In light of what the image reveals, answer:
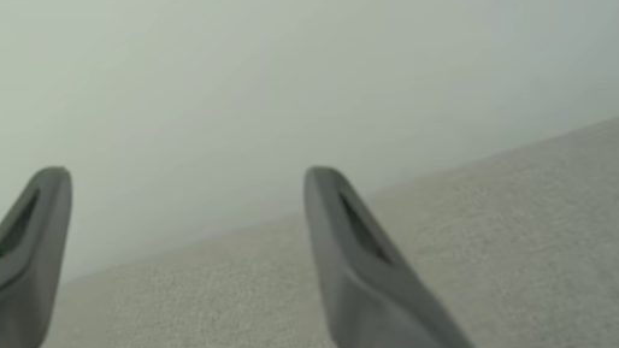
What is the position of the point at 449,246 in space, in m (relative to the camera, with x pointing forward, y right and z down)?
(0.391, 0.084, 0.044)

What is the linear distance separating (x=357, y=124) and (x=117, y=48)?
0.267m

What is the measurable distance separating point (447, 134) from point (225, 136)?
231mm

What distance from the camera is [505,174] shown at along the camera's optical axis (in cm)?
45.2

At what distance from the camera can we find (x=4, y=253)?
0.081 metres

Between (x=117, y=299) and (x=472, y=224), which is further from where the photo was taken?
(x=117, y=299)

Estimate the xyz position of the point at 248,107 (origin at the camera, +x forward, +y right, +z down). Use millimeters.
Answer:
(629, -66, -72)

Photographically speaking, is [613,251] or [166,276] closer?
[613,251]

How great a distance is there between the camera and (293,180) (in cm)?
66.8

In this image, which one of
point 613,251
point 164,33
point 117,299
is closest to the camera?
point 613,251

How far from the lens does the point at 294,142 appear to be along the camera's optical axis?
64.7 cm

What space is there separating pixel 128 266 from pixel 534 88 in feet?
1.421

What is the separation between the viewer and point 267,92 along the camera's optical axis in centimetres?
62.2

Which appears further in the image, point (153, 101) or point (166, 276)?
point (153, 101)

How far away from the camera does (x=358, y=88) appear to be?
0.623m

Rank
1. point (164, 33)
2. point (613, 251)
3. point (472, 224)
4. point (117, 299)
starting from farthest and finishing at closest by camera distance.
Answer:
1. point (164, 33)
2. point (117, 299)
3. point (472, 224)
4. point (613, 251)

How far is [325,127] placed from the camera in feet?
2.104

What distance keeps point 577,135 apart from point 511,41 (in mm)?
167

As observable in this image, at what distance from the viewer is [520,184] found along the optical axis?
432 millimetres

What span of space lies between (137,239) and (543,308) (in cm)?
49.7

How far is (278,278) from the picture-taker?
416mm

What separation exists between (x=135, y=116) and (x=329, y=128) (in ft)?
0.696

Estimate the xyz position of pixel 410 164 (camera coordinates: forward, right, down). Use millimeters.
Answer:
(663, 103, -11)
